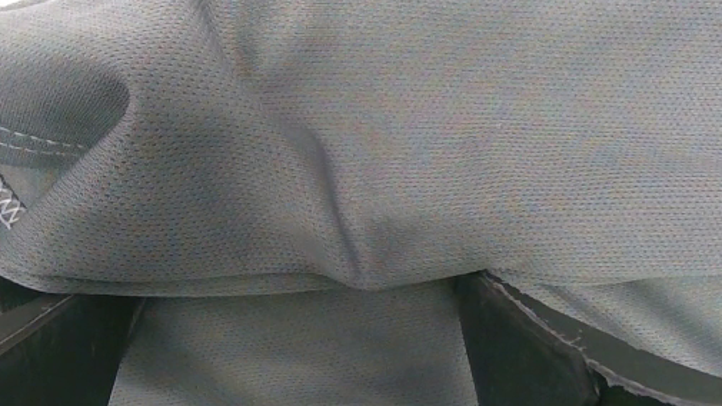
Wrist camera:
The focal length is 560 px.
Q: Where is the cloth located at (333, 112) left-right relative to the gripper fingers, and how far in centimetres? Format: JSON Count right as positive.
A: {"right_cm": 1.0}
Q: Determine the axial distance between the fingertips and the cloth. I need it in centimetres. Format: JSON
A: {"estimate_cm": 1.8}
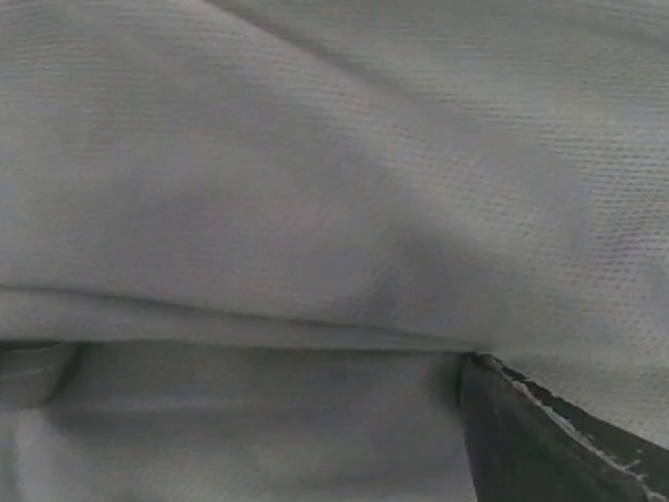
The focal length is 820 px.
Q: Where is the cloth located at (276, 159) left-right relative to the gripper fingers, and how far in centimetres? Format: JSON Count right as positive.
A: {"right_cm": 1.0}
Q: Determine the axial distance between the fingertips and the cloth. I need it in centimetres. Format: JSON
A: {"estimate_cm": 2.4}
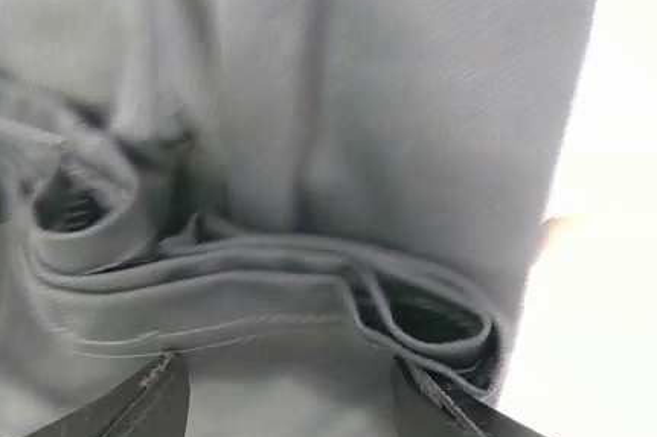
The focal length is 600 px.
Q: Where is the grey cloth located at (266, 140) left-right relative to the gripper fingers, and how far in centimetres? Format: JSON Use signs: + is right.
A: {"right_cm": -0.4}
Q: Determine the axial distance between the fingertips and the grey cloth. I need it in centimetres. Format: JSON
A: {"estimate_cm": 2.8}
